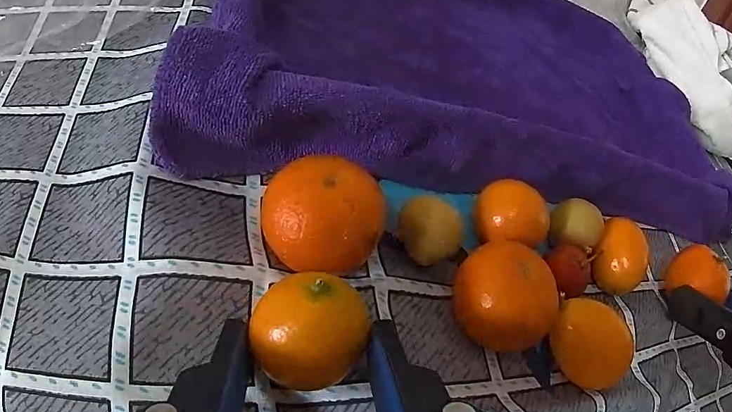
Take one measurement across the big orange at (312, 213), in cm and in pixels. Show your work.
Actual span: about 4.0 cm
Edge pixels: (260, 210), (386, 219)
Span in pixels = sqrt((386 - 260)^2 + (219 - 210)^2) = 126 px
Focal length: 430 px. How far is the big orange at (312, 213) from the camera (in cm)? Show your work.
Depth = focal length * actual span / span in pixels = 430 * 4.0 / 126 = 13.7 cm
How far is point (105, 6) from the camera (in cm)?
20.3
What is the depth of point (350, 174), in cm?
13.8
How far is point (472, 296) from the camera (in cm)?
13.3
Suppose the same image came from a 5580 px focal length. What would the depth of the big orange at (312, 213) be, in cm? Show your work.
Depth = focal length * actual span / span in pixels = 5580 * 4.0 / 126 = 177.1 cm
